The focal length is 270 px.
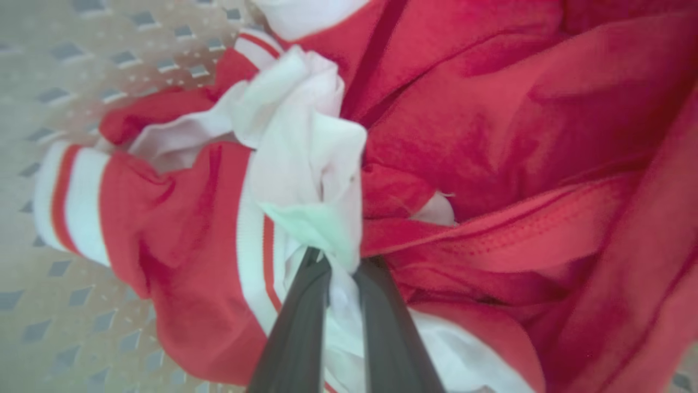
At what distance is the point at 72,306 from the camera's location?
0.352ft

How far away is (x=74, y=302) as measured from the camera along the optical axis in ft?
0.356

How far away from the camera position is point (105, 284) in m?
0.122

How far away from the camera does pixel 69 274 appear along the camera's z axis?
0.107 metres

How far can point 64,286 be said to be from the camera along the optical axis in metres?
0.105

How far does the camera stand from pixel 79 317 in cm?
10.9

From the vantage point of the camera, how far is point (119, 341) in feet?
0.393

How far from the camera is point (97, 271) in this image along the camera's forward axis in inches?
4.69

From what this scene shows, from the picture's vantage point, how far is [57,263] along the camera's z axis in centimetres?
10.2

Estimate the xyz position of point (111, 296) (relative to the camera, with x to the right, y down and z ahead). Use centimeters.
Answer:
(-11.5, 5.2, 12.4)
